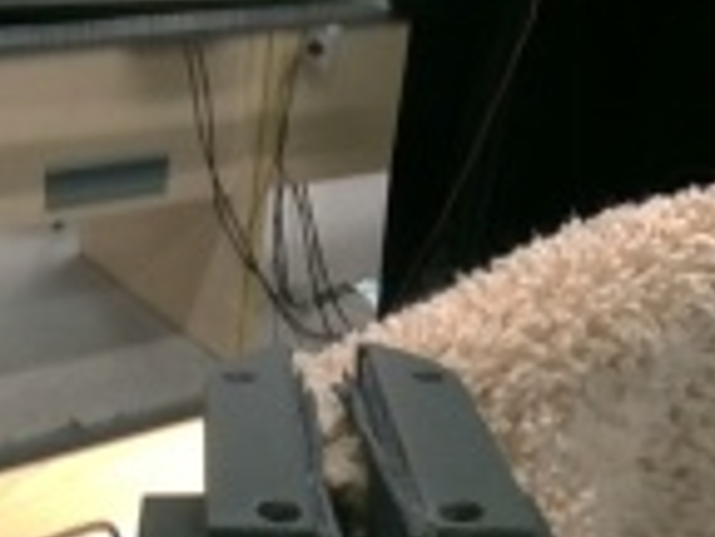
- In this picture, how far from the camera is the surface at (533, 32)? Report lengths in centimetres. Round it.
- approx. 153 centimetres
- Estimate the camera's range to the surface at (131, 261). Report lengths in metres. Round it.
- approx. 2.06 metres
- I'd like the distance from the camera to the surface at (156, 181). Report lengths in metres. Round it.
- approx. 1.67 metres
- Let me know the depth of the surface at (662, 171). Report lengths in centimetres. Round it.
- approx. 164 centimetres
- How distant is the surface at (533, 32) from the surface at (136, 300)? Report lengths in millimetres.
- approx. 926 millimetres
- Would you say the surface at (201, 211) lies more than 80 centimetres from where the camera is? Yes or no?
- yes
